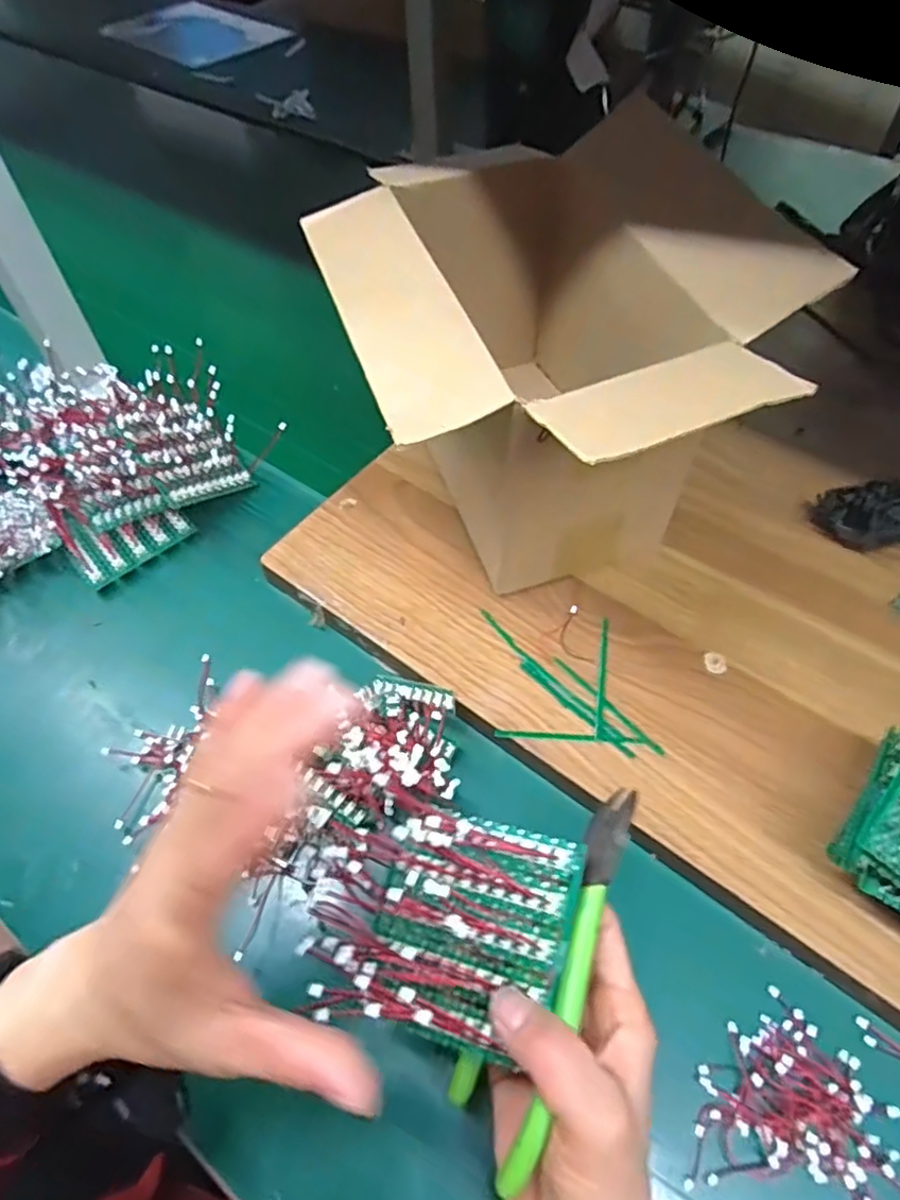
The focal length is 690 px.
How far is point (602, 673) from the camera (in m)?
0.431
